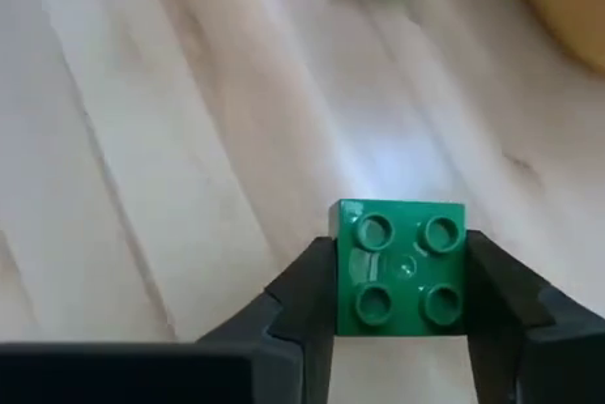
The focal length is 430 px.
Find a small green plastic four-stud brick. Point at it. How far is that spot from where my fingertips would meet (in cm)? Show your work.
Where the fingertips would meet: at (381, 259), depth ≈ 10.9 cm
Small green plastic four-stud brick: at (400, 268), depth ≈ 9.5 cm
Ahead = object depth - fingertip depth = 9.5 - 10.9 = -1.4 cm
Right of the fingertips ≈ 0.3 cm
Down from the fingertips ≈ 0.0 cm
Total distance = √(ahead² + right² + down²) = √((-1.4)² + 0.3² + 0.0²) = 1.4 cm
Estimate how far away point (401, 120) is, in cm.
16.6
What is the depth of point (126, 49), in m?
0.169
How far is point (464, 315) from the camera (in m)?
0.082
